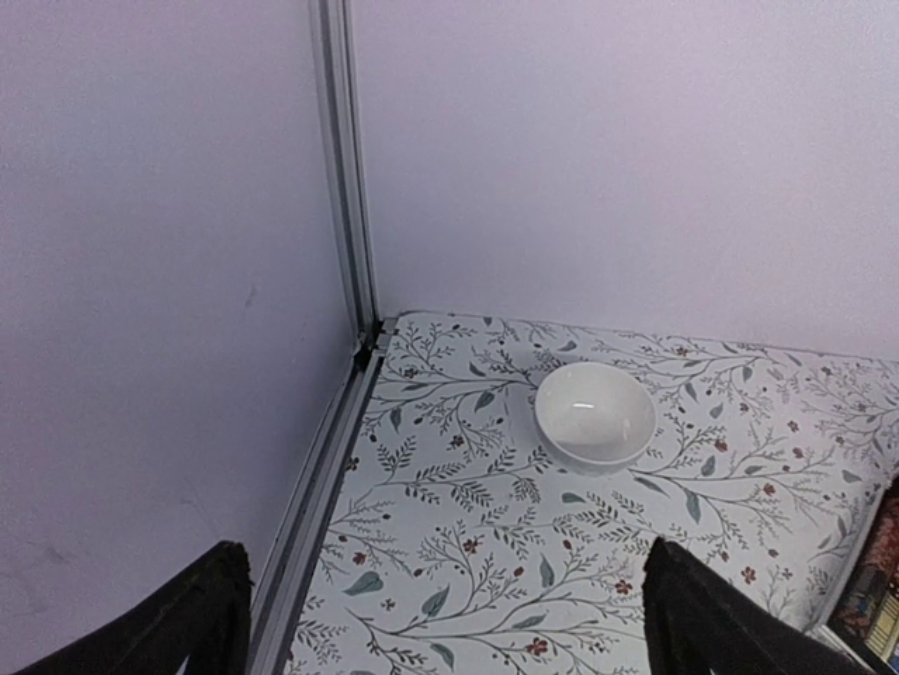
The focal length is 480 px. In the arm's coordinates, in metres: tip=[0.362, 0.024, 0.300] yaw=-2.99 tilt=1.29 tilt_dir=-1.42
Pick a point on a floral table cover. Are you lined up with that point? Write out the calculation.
Floral table cover: at (472, 556)
Going straight down, the gripper lands: below the picture
Gap right in the picture: about 0.022 m
Gap up in the picture: about 0.122 m
Picture right, in the arm's axes = (cos(yaw), sin(yaw)) = (cos(-2.99), sin(-2.99)) = (-0.989, -0.151)
Picture up, in the arm's axes = (-sin(yaw), cos(yaw)) = (0.151, -0.989)
Move = gap right * picture right + gap up * picture up = 0.022 * (-0.989, -0.151) + 0.122 * (0.151, -0.989) = (-0.003, -0.124) m
New position = tip + move = (0.362, 0.024) + (-0.003, -0.124) = (0.359, -0.100) m
Length of the move = sqrt((-0.003)^2 + (-0.124)^2) = 0.124 m
Lined up (within 0.02 m)? 0.124 >= 0.02, so no
